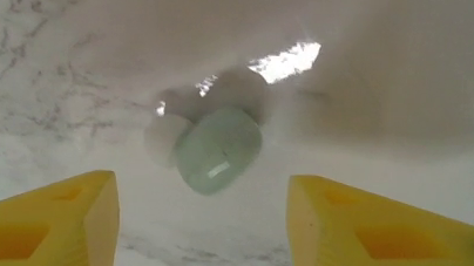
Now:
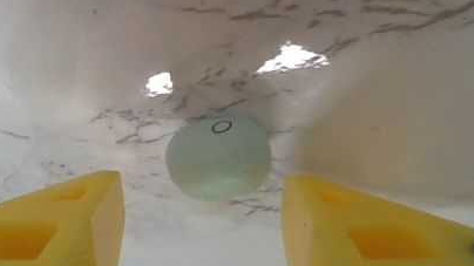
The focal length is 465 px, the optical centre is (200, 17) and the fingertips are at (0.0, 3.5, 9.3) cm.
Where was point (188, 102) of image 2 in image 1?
[9, 33]
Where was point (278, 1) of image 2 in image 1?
out of view
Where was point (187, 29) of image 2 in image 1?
out of view
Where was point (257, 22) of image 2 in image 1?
out of view
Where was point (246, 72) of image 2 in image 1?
out of view
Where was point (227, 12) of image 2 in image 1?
out of view
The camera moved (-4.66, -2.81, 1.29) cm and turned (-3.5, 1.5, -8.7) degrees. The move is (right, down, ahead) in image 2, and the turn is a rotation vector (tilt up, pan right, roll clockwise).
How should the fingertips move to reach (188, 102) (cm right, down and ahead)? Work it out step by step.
Match in image 1: (9, 33)
Lens distortion: small
Without the rotation = (9, 33) rotated by (3.5, -1.5, 8.7) degrees = (-4, -26)
Parallax in x = -4 − 188 = -192 px
Pixels from centre = -4 − 200 = -204 px
Depth = (focal length × move right − pixels from centre × move ahead) ÷ parallax = (465 × (-4.66) − (-204) × 1.29) ÷ (-192) = (-2166.9 − (-263.16)) ÷ (-192) = -1903.74 ÷ (-192) = 9.9 cm
Right of the camera = (x − centre x) × depth ÷ focal length = (188 − 200) × 9.9 ÷ 465 = -0.3 cm
Down from the camera = (y − centre y) × depth ÷ focal length = (102 − 17) × 9.9 ÷ 465 = 1.8 cm
Offset = (right, down, depth) − fingertips = (-0.3, 1.8, 9.9) − (0.0, 3.5, 9.3) = (-0.3, -1.7, 0.6) cm
Between the fingers? maybe
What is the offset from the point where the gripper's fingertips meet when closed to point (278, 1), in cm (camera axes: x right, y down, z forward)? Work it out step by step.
Match in image 1: out of view, so can't triangulate
Estimated depth ≈ 8.0 cm
Right of the camera = (x − centre x) × depth ÷ focal length = (278 − 200) × 8.0 ÷ 465 = 1.3 cm
Down from the camera = (y − centre y) × depth ÷ focal length = (1 − 17) × 8.0 ÷ 465 = -0.3 cm
Offset = (right, down, depth) − fingertips = (1.3, -0.3, 8.0) − (0.0, 3.5, 9.3) = (1.3, -3.8, -1.3) cm
Between the fingers? no
